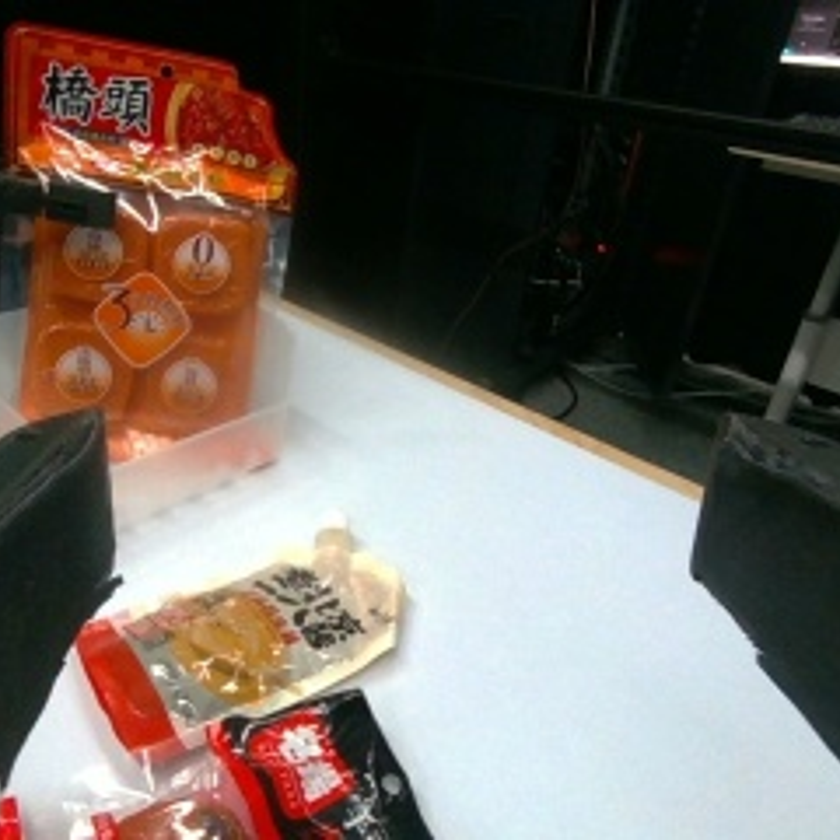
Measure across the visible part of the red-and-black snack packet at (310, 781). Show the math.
Actual size ≈ 6.3 cm
Endpoints: (247, 795), (397, 762)
Apparent size = √((397 - 247)² + (795 - 762)²) = 154 px
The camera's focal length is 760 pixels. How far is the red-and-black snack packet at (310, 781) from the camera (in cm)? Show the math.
Depth = focal length · actual size / apparent size = 760 · 6.3 / 154 = 31.1 cm
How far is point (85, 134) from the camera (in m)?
0.48
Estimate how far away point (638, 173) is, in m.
1.97
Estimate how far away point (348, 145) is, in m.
1.53
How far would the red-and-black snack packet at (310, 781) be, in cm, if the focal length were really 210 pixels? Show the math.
Depth = focal length · actual size / apparent size = 210 · 6.3 / 154 = 8.6 cm
